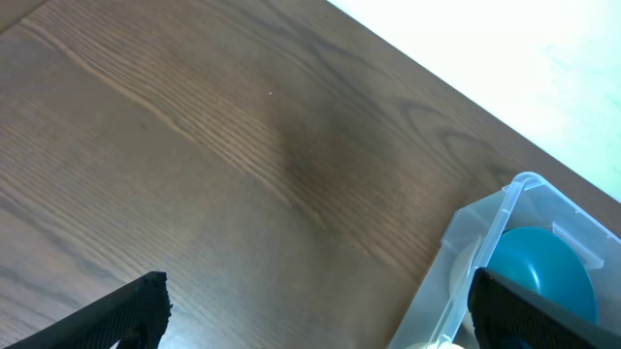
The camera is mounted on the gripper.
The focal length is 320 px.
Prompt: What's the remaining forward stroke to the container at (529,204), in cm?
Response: ~27.8 cm

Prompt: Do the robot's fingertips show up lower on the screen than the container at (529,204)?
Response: yes

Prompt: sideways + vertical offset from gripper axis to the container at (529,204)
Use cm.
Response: right: 28.3 cm and down: 14.1 cm

